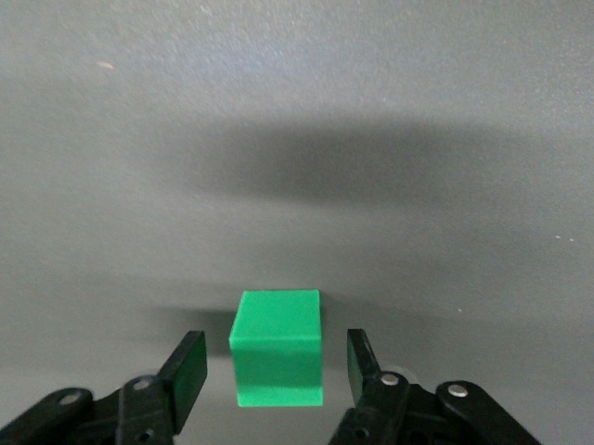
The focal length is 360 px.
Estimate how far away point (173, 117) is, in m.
0.135
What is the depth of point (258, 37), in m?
0.124
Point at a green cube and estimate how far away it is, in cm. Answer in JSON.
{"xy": [275, 340], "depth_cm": 13.1}
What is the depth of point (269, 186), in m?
0.143
